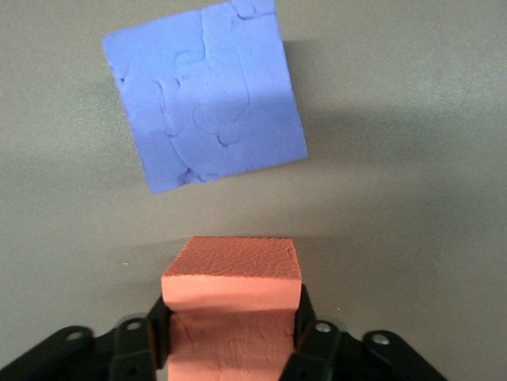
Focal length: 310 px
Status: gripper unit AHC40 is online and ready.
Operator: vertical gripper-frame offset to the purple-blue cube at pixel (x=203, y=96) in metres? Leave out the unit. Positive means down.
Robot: -0.101
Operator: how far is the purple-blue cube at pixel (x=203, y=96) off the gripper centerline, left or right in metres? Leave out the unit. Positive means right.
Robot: -0.008
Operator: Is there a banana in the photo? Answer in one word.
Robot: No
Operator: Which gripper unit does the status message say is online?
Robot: AHC40
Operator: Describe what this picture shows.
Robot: A black gripper holds an orange block at the bottom of the view, while a blue block with a worn surface lies on a plain grey surface above it.
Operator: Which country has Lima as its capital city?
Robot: Peru
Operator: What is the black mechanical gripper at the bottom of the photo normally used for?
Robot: Grasping and holding objects
